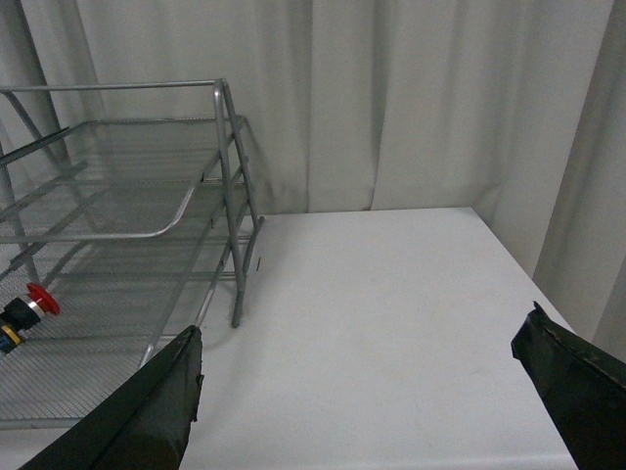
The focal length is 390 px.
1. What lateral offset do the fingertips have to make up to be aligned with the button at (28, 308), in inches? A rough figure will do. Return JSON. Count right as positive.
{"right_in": -10}
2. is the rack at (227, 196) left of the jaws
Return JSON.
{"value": true}
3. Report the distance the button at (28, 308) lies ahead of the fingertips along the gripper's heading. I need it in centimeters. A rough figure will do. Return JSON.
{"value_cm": 19}
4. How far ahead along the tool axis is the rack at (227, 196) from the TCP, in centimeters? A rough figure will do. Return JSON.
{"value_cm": 37}
